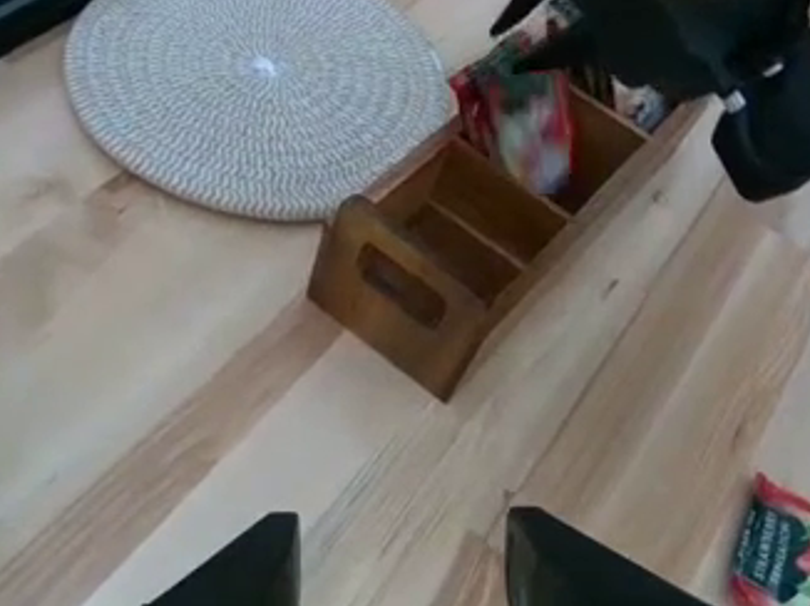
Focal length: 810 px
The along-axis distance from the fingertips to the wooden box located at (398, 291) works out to 21.8 centimetres.
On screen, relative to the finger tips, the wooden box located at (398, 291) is higher.
